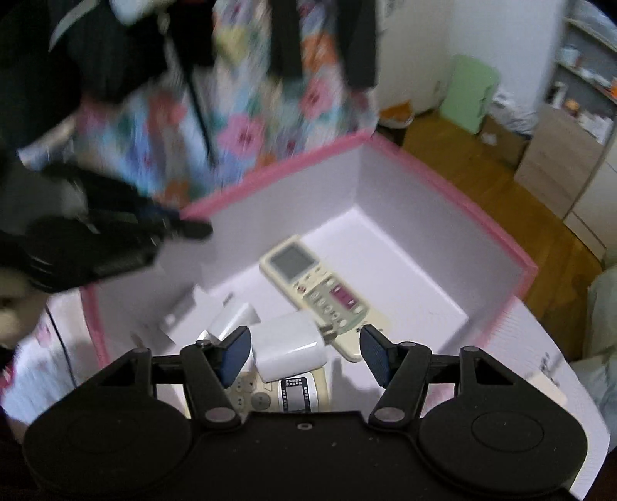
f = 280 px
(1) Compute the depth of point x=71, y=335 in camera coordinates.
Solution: Looks like 30.1 centimetres.
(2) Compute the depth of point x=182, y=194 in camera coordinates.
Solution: Looks like 86.3 centimetres.
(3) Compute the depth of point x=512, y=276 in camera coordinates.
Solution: Looks like 19.7 centimetres.
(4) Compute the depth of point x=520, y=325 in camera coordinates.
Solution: Looks like 25.8 centimetres.
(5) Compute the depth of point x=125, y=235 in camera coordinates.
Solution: Looks like 13.9 centimetres.
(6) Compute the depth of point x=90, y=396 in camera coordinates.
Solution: Looks like 5.3 centimetres.
